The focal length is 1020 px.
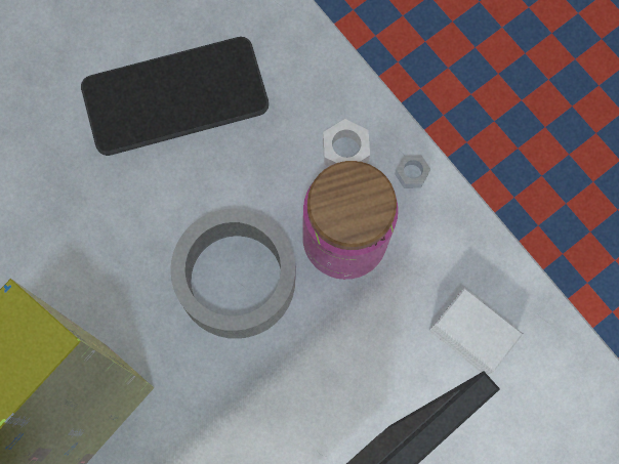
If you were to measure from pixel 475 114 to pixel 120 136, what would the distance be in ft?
2.741

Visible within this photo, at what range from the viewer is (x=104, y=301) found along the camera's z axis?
2.784ft

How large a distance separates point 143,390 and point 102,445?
6.1 cm

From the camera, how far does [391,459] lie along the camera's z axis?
0.327 meters

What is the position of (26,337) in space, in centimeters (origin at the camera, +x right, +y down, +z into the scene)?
(-15.3, 5.7, 55.0)

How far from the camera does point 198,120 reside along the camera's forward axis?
87.8 centimetres

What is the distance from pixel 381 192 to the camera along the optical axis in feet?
2.465

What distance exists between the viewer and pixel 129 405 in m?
0.794

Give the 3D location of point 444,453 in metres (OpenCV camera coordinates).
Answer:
(0.109, 0.179, 0.822)

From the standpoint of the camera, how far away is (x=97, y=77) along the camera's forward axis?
0.887 m

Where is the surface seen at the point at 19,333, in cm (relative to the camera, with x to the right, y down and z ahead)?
(-15.6, 5.5, 55.0)

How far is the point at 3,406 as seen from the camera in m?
0.541

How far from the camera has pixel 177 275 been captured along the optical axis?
0.806 m

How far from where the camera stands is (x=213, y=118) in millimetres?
879
